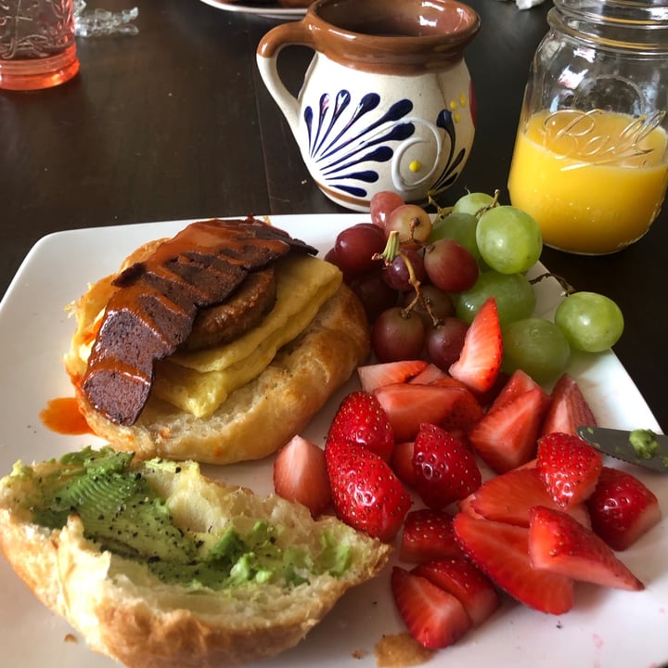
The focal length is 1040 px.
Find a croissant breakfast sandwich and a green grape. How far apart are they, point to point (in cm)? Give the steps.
Croissant breakfast sandwich: pixel (214, 343), depth ≈ 33.9 cm
Green grape: pixel (504, 294), depth ≈ 37.3 cm
Offset across the image ≈ 10.1 cm
Depth offset = 37.3 - 33.9 = 3.4 cm
Total distance = √(offset across the image² + depth offset²) = √(10.1² + 3.4²) = 10.7 cm
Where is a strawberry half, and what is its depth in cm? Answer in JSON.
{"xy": [516, 498], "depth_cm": 30.5}
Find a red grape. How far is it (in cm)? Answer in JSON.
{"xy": [397, 335], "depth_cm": 36.4}
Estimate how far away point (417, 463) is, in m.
0.320
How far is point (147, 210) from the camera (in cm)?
45.5
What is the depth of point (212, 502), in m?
0.302
